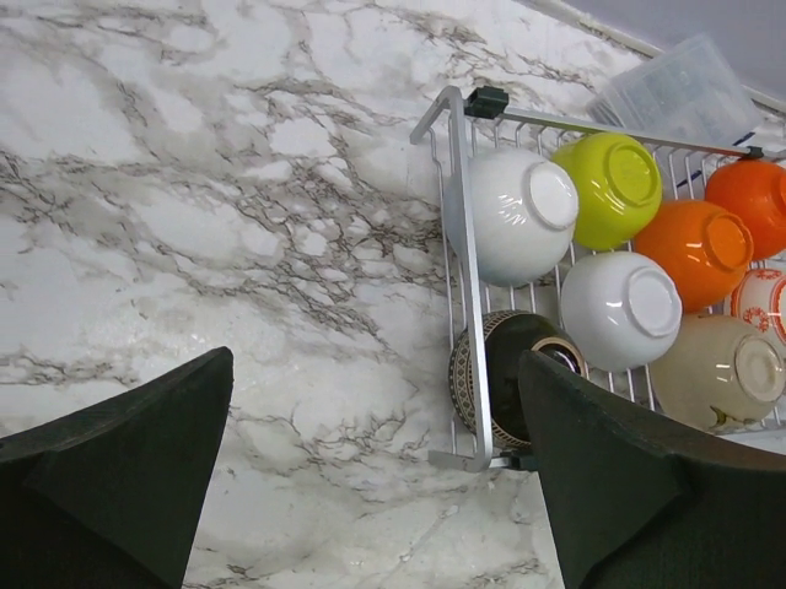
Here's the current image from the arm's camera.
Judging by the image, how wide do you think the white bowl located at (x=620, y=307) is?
About 0.097 metres.
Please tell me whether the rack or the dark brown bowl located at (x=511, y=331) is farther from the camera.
The rack is the farther one.
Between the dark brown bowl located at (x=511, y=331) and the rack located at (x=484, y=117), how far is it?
Around 0.195 metres, point to point.
